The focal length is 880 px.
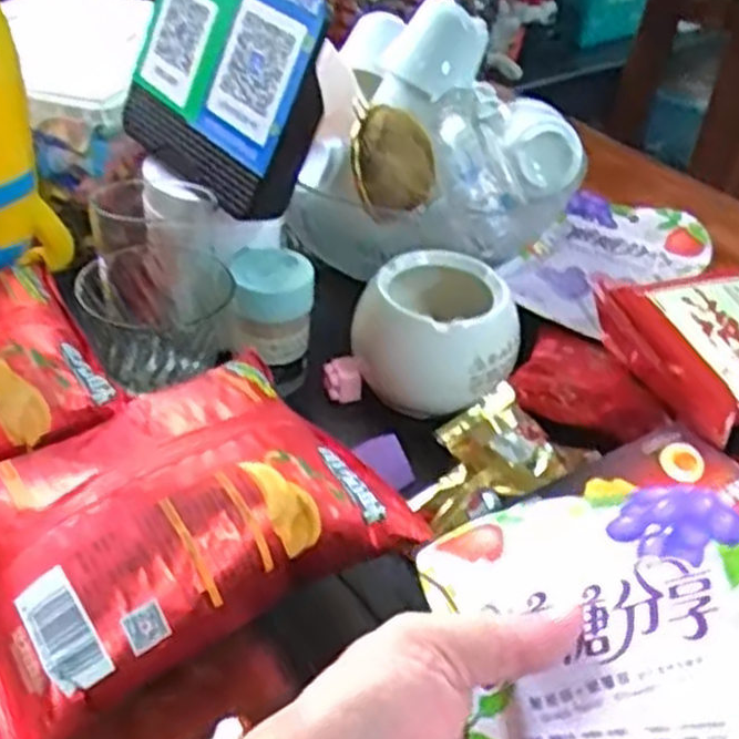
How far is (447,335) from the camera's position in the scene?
494mm

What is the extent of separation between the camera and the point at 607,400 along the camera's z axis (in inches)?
20.78

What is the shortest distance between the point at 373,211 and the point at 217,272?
0.382 ft

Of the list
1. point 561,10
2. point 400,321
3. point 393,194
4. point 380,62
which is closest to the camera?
point 400,321

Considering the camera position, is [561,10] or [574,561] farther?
[561,10]

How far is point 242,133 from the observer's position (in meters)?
0.474

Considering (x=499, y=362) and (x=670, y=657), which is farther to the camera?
(x=499, y=362)

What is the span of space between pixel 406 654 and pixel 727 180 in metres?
1.193

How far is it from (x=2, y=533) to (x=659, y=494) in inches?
9.90

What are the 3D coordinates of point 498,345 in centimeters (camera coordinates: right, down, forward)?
(7.3, -1.4, 50.7)

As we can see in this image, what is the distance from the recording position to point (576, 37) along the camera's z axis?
1.749 meters

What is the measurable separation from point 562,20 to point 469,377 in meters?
1.413

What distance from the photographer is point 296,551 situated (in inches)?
14.28

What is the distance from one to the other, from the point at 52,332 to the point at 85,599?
0.154 m

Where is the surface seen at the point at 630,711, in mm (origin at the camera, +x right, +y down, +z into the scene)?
(81, 106, 278)

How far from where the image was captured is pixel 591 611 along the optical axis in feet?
0.987

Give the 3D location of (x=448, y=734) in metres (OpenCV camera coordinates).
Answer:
(0.023, 0.109, 0.267)

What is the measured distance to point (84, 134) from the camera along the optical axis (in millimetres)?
545

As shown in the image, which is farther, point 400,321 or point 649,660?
point 400,321

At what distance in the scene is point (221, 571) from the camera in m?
0.342

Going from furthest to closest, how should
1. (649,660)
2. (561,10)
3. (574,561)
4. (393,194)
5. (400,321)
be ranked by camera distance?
1. (561,10)
2. (393,194)
3. (400,321)
4. (574,561)
5. (649,660)

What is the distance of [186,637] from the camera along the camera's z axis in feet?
1.114

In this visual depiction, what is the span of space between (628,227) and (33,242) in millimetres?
419
